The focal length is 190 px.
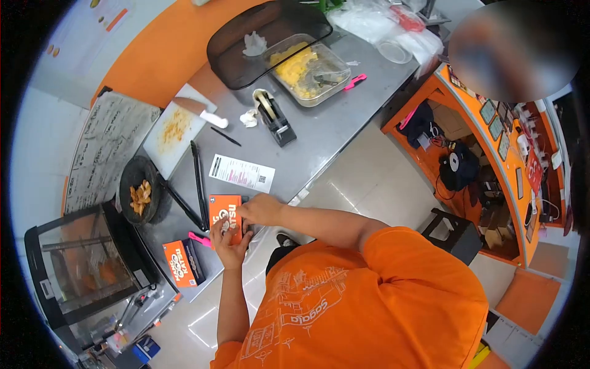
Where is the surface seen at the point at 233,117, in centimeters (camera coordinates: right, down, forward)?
(-23.1, -24.2, 60.6)

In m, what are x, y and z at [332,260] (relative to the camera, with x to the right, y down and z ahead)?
(0.077, 0.172, 0.412)

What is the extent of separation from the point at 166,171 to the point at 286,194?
18.87 inches

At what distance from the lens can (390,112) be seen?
4.488 feet

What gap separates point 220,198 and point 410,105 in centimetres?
109.0

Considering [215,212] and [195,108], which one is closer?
[215,212]

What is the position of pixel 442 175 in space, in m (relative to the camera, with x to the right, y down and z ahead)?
(1.098, -0.085, 1.134)

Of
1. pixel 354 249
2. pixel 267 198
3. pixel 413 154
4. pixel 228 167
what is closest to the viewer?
pixel 354 249

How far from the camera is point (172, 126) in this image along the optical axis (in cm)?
59.8

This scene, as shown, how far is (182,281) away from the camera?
1.667 feet

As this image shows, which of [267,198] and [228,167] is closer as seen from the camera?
[267,198]

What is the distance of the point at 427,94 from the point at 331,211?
790 mm

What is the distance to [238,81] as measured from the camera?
0.570 meters

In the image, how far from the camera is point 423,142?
1140 mm

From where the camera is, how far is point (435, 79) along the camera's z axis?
1.836 feet

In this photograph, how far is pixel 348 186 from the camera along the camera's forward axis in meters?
1.368

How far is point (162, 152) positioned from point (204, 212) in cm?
31.5

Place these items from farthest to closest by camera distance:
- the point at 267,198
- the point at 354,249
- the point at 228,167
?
the point at 228,167, the point at 267,198, the point at 354,249

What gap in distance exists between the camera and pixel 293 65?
0.551 metres

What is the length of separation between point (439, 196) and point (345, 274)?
1.319 m

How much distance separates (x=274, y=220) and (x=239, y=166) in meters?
0.225

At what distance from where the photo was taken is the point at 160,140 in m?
0.596
